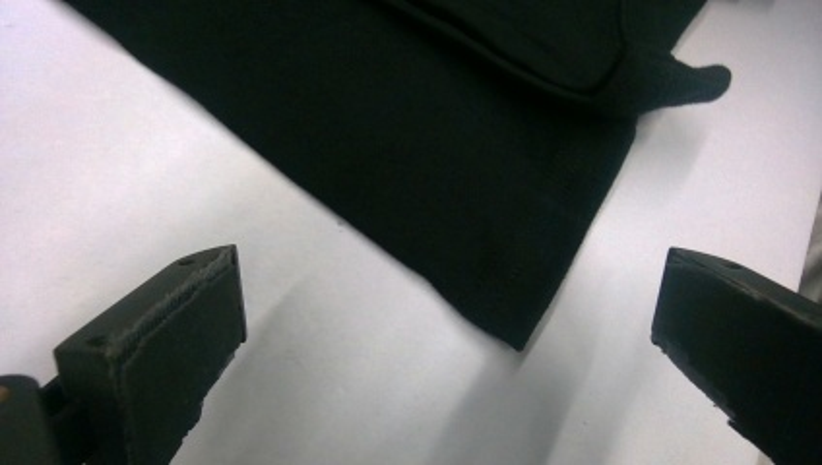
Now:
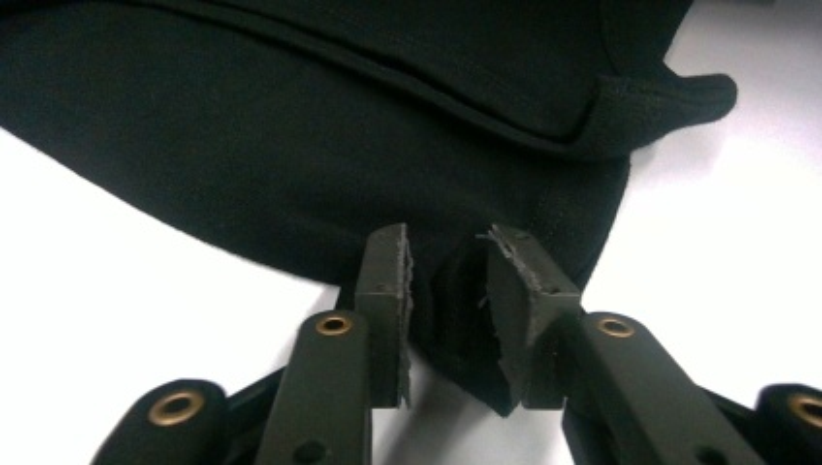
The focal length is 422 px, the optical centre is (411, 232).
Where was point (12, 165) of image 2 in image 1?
[75, 40]
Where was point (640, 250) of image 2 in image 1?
[633, 206]
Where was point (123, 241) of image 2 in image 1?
[178, 122]
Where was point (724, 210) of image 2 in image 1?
[704, 187]
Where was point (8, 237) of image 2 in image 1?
[69, 101]
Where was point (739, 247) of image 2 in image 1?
[713, 217]
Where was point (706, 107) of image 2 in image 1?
[706, 86]
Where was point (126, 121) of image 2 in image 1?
[191, 20]
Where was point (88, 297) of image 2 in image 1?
[142, 164]
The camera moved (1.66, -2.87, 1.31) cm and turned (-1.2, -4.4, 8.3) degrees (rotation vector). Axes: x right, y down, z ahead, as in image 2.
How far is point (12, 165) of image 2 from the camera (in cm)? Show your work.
In image 1: (75, 40)
Lens distortion: small
Without the rotation = (75, 40) rotated by (1.2, 4.4, -8.3) degrees = (99, 87)
Disparity in x = 99 - 12 = 87 px
Pixels from centre = 99 - 411 = -312 px
Depth = (focal length · move right - pixels from centre · move ahead) / disparity = (422 · 1.66 - (-312) · 1.31) / 87 = (700.52 - (-408.72)) / 87 = 1109.24 / 87 = 12.7 cm
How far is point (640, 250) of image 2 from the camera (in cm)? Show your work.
In image 1: (633, 206)
Lens distortion: small
Without the rotation = (633, 206) rotated by (1.2, 4.4, -8.3) degrees = (670, 160)
Disparity in y = 160 - 250 = -90 px
Pixels from centre = 160 - 232 = -72 px
Depth = (focal length · move down - pixels from centre · move ahead) / disparity = (422 · (-2.87) - (-72) · 1.31) / (-90) = (-1211.14 - (-94.32)) / (-90) = -1116.82 / (-90) = 12.4 cm
